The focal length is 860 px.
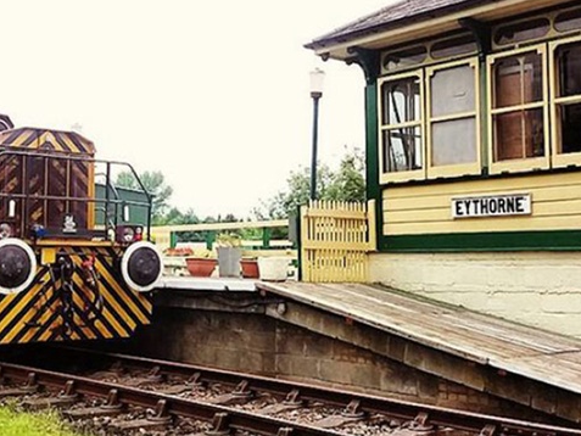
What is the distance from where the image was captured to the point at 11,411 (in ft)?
24.1

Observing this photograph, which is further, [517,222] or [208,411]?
[517,222]

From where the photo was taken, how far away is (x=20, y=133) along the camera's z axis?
9.16 m

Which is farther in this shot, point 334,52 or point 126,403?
point 334,52

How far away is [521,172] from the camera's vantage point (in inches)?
368

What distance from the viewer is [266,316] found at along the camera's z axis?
9211 millimetres

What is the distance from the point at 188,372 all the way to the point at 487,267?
347 centimetres

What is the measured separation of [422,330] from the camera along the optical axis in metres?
7.80

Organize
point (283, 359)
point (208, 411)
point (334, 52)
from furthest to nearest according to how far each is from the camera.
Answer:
point (334, 52) > point (283, 359) > point (208, 411)

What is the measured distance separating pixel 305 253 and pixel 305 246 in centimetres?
9

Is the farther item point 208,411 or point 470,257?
point 470,257

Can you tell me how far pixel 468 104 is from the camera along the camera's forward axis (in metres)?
9.93

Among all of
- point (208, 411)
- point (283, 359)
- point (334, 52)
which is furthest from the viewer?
point (334, 52)

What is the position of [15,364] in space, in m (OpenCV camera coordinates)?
(-3.10, 1.65, 9.54)

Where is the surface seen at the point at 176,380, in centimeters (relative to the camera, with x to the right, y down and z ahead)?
(-118, 167, 884)

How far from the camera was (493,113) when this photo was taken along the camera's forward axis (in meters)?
9.66

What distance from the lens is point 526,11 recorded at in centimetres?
933

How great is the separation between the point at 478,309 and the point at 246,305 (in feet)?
8.46

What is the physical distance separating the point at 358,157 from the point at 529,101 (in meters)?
10.9

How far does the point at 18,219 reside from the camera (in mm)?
9374

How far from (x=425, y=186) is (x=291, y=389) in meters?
3.46

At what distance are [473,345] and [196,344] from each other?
12.5 ft

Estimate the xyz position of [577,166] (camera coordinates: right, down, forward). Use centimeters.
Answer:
(293, -53, 892)
